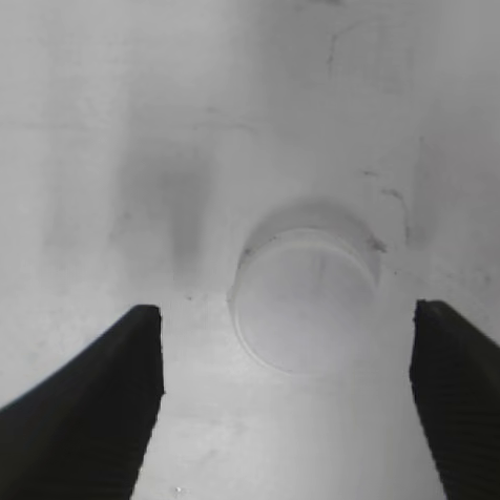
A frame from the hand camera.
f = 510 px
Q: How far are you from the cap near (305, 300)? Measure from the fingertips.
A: The Euclidean distance from the gripper fingertips to the cap near (305, 300) is 2 cm.
